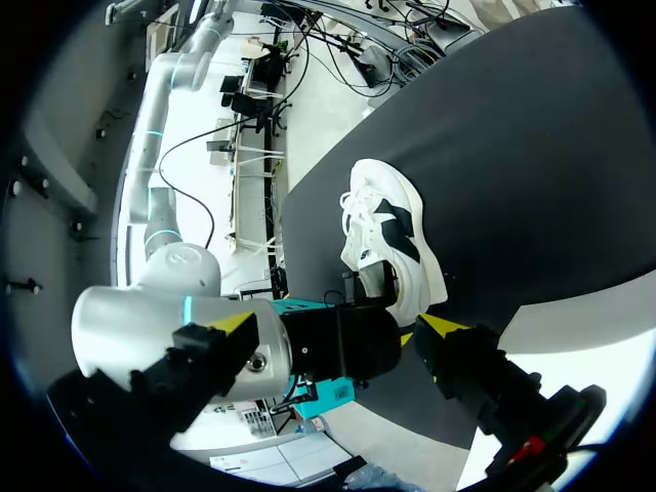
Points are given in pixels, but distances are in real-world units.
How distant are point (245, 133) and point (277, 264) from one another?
7.931 ft

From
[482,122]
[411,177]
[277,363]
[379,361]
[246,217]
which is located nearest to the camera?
[277,363]

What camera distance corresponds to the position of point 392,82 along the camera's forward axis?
0.872 meters

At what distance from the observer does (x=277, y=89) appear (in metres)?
3.616

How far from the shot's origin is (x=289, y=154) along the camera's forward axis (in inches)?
112.44

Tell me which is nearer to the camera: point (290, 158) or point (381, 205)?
point (381, 205)

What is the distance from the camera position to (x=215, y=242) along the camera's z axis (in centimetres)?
290.1

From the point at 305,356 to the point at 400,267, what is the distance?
0.532ft

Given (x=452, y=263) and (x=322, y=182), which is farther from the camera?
(x=322, y=182)

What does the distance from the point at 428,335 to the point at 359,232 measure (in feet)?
0.728

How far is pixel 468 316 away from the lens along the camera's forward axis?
253 millimetres

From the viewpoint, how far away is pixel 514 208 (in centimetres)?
19.7

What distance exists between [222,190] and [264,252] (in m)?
1.252

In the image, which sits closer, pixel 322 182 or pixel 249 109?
pixel 322 182

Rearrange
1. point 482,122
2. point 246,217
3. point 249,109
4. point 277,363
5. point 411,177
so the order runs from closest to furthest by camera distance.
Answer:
1. point 277,363
2. point 482,122
3. point 411,177
4. point 249,109
5. point 246,217

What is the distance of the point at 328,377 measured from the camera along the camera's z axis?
175 mm

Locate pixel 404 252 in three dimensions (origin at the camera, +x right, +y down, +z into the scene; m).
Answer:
(0.095, 0.015, 0.276)

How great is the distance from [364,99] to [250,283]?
284.9cm

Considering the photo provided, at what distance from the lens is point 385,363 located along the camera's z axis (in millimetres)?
164

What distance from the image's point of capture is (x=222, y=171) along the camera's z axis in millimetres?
3166

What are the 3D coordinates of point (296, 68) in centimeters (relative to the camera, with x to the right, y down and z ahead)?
(-62.2, -296.3, 278.7)

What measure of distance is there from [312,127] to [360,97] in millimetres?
894

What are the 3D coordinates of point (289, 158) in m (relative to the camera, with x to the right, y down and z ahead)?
(-0.614, -1.169, 2.860)
